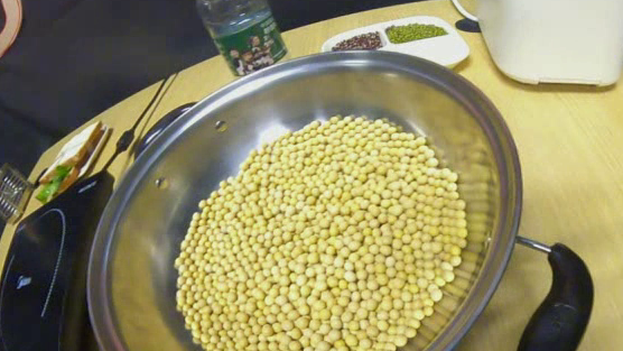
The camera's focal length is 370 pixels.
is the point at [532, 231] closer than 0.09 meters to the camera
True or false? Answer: false
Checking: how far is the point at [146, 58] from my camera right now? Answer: 0.655 meters
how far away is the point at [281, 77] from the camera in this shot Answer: 0.266 meters
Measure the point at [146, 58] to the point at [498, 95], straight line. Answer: 0.670 meters
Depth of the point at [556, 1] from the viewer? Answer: 0.191 meters
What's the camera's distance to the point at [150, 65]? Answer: 0.669 meters
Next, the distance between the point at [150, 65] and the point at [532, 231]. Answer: 0.749 meters
